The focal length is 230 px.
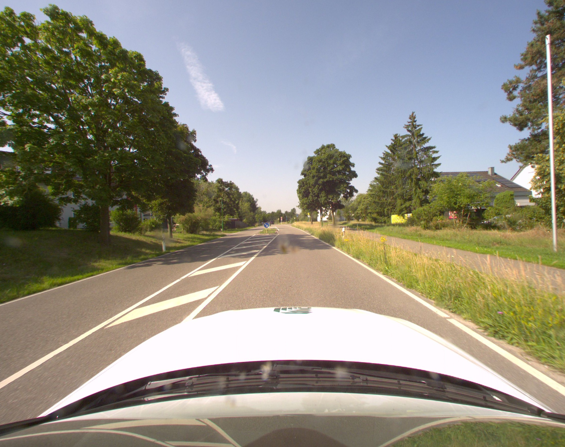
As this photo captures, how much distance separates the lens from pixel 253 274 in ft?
22.6

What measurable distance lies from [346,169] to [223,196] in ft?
76.8

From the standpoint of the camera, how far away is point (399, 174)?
3410cm

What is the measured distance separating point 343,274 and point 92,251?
11456 millimetres

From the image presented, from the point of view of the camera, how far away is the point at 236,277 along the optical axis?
648 centimetres

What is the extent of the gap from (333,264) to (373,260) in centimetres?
132

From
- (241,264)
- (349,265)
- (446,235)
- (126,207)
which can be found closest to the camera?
(349,265)

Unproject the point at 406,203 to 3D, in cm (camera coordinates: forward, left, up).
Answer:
(3436, -1903, 292)

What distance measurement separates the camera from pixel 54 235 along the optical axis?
11012mm

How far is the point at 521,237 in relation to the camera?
10.3 meters

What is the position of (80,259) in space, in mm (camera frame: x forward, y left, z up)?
(10036, 8477, -1494)

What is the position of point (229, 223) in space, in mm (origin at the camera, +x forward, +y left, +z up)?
(38296, 8539, -77)

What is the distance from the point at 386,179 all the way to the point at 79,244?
3827cm

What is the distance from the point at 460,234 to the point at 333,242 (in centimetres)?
733

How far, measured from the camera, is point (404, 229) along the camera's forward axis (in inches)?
811

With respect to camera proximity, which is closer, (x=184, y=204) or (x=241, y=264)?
(x=241, y=264)

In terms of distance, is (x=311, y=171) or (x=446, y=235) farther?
(x=311, y=171)

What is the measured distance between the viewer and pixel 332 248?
12683mm

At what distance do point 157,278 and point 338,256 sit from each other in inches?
264

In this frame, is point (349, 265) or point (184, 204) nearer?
point (349, 265)

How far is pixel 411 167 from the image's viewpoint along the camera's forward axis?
35.1 metres

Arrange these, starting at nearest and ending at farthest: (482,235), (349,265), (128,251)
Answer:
(349,265), (482,235), (128,251)

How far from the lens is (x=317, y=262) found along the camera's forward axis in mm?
8302
